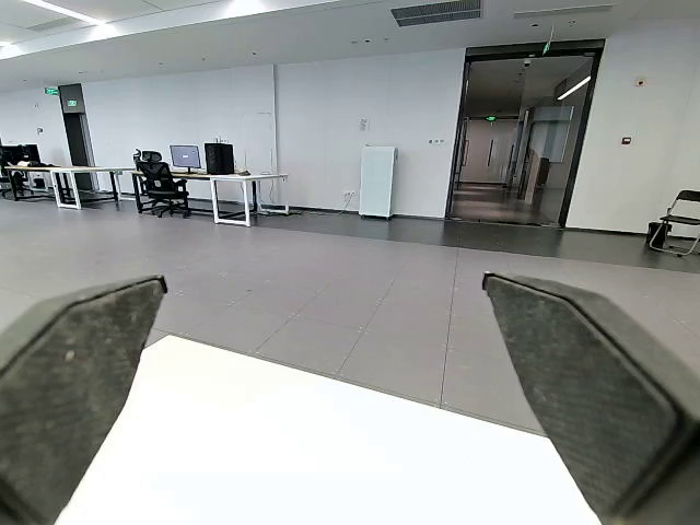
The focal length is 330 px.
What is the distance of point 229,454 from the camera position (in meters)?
0.37

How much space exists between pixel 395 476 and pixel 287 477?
0.367ft

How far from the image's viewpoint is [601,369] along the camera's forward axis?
2.30 inches

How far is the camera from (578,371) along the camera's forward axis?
6.4cm

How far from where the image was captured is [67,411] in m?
0.06

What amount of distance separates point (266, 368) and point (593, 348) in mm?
512

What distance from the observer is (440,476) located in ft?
1.12

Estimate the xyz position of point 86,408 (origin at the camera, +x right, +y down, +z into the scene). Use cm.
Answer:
(-5.2, 2.7, 6.6)

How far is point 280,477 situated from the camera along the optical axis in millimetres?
342

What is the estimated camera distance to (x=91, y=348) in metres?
0.07

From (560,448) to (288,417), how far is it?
397 millimetres

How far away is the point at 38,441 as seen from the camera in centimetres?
5.5

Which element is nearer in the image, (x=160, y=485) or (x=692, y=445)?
(x=692, y=445)

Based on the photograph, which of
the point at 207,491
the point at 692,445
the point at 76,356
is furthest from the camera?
the point at 207,491

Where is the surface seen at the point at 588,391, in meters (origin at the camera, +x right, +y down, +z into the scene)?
(0.045, 0.021, 0.061)

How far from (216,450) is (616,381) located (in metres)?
0.41

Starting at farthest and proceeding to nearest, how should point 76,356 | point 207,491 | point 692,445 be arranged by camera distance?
point 207,491, point 76,356, point 692,445

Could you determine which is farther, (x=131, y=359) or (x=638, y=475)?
(x=131, y=359)

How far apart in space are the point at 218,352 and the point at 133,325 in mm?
523

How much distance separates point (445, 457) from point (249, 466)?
21.2 cm

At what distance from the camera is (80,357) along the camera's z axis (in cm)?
6.5

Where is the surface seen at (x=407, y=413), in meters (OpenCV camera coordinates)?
(0.079, 0.180, 0.429)
